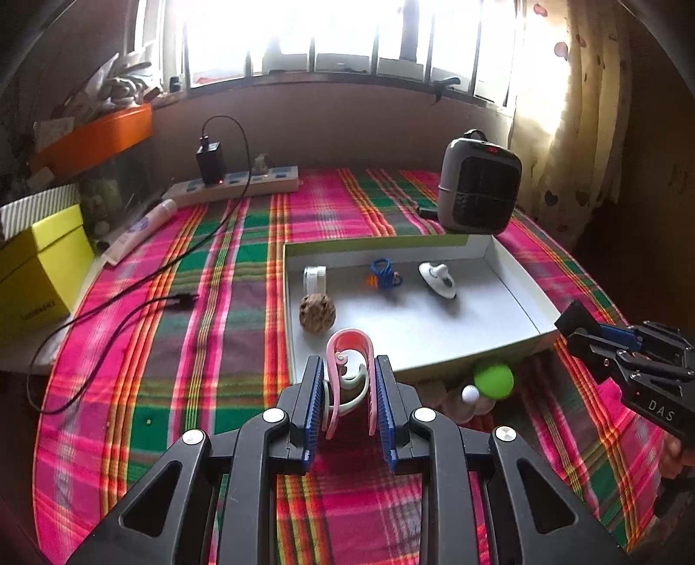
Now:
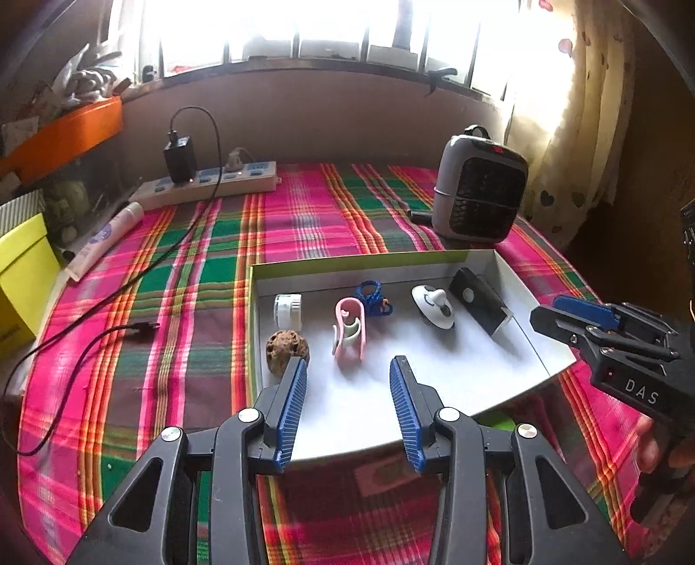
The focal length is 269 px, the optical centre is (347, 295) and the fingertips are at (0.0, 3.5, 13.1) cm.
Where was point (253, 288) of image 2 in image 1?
[285, 264]
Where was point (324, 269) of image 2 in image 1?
[344, 249]
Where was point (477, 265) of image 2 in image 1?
[477, 248]
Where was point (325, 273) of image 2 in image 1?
[345, 252]
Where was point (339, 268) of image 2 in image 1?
[356, 248]
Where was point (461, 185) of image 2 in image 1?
[460, 181]
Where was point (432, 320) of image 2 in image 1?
[436, 290]
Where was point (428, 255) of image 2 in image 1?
[432, 238]
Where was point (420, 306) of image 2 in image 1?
[426, 279]
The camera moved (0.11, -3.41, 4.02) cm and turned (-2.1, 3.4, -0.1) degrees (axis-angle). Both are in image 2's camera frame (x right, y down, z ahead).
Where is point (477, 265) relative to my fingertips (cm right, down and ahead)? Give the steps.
Match in image 1: (477, 248)
Lens distortion: small
With the camera's turn undone = (477, 248) rotated by (2.1, -3.4, 0.1) degrees = (459, 239)
Parallax in y = 239 − 265 = -26 px
Pixels from centre = 239 − 295 = -56 px
Depth = (focal length × move down − pixels from centre × move ahead) ÷ parallax = (269 × (-3.41) − (-56) × 4.02) ÷ (-26) = (-917.29 − (-225.12)) ÷ (-26) = -692.17 ÷ (-26) = 26.6 cm
Right of the camera ≈ 14.0 cm
Down from the camera ≈ -3.3 cm
Offset = (right, down, depth) − fingertips = (14.0, -3.3, 26.6) − (0.0, 3.5, 13.1) = (14.0, -6.8, 13.5) cm
Between the fingers? no
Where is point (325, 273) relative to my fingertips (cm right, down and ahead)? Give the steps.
Match in image 1: (345, 252)
Lens distortion: small
With the camera's turn undone = (345, 252) rotated by (2.1, -3.4, 0.1) degrees = (329, 242)
Parallax in y = 242 − 273 = -31 px
Pixels from centre = 242 − 295 = -53 px
Depth = (focal length × move down − pixels from centre × move ahead) ÷ parallax = (269 × (-3.41) − (-53) × 4.02) ÷ (-31) = (-917.29 − (-213.06)) ÷ (-31) = -704.23 ÷ (-31) = 22.7 cm
Right of the camera = (x − centre x) × depth ÷ focal length = (325 − 347) × 22.7 ÷ 269 = -1.9 cm
Down from the camera = (y − centre y) × depth ÷ focal length = (273 − 295) × 22.7 ÷ 269 = -1.9 cm
Offset = (right, down, depth) − fingertips = (-1.9, -1.9, 22.7) − (0.0, 3.5, 13.1) = (-1.9, -5.4, 9.6) cm
Between the fingers? no
